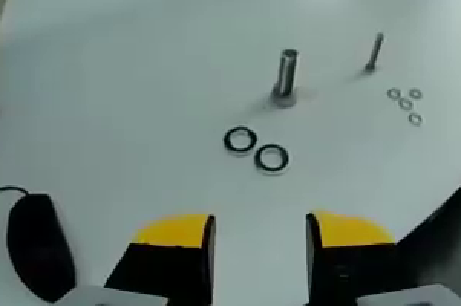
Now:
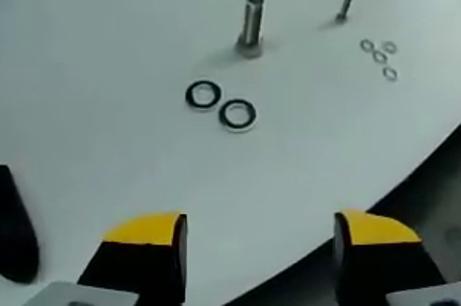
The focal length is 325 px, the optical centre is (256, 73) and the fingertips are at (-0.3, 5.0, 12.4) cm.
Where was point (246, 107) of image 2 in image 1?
[279, 151]
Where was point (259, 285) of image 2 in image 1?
out of view
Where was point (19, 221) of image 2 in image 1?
[57, 246]
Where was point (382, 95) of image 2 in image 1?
[407, 140]
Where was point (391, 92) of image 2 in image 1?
[416, 136]
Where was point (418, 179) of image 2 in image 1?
[444, 219]
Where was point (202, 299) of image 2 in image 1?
out of view
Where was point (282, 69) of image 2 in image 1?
[315, 117]
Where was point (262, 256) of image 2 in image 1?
[288, 289]
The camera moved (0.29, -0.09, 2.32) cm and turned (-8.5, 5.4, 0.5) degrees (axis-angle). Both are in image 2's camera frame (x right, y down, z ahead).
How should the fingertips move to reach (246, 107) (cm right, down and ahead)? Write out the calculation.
Match in image 1: (279, 151)
Lens distortion: small
With the camera's turn undone = (279, 151) rotated by (8.5, -5.4, -0.5) degrees = (249, 101)
Shift in y = 101 - 107 = -6 px, too small to triangulate
Depth by eye ≈ 31.3 cm
Right of the camera = (x - centre x) * depth / focal length = (246 - 256) * 31.3 / 325 = -1.0 cm
Down from the camera = (y - centre y) * depth / focal length = (107 - 73) * 31.3 / 325 = 3.3 cm
Offset = (right, down, depth) - fingertips = (-1.0, 3.3, 31.3) - (-0.3, 5.0, 12.4) = (-0.7, -1.7, 18.9) cm
If I closed now, would that point be between the fingertips? no
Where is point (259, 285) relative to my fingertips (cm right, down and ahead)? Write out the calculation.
Match in image 1: out of view, so can't triangulate
Depth by eye ≈ 21.1 cm
Right of the camera ≈ 0.3 cm
Down from the camera ≈ 16.2 cm
Offset = (right, down, depth) - fingertips = (0.3, 16.2, 21.1) - (-0.3, 5.0, 12.4) = (0.6, 11.2, 8.7) cm
If I closed now, would that point be between the fingertips? no
